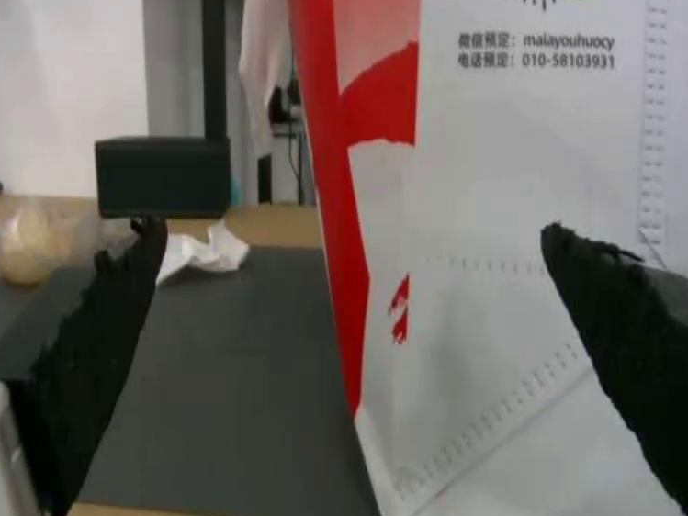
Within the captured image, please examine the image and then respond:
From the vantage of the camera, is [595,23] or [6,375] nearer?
[6,375]

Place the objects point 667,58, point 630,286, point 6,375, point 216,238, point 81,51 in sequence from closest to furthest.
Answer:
point 6,375, point 630,286, point 667,58, point 216,238, point 81,51

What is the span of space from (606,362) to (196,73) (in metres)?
1.105

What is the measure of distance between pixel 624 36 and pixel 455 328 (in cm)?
10.6

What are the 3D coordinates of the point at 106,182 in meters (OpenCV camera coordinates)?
(-0.384, -0.091, 0.693)

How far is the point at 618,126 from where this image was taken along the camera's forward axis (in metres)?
0.177

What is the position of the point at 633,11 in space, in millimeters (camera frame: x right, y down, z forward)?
(108, -70, 172)

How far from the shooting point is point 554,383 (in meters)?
0.191

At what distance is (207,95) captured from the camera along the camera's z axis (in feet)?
3.144

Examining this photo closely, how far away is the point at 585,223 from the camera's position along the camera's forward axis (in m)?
0.182

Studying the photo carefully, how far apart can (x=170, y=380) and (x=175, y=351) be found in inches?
1.44

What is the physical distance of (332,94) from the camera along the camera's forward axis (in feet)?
0.725

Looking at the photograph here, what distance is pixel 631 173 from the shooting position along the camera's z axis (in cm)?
17.8

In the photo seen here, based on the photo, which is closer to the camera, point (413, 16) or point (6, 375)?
point (6, 375)

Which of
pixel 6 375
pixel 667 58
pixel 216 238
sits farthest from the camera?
pixel 216 238

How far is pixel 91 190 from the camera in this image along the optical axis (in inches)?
34.48

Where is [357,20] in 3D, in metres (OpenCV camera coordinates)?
(0.006, -0.082, 0.204)

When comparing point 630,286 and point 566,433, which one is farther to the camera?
point 566,433

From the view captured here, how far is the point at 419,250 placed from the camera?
7.59 inches

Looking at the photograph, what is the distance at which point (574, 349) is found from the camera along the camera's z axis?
0.188 m

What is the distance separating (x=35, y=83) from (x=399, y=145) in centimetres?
94.1

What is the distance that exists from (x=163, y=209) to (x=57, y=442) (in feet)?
2.270

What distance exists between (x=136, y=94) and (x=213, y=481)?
0.753 m
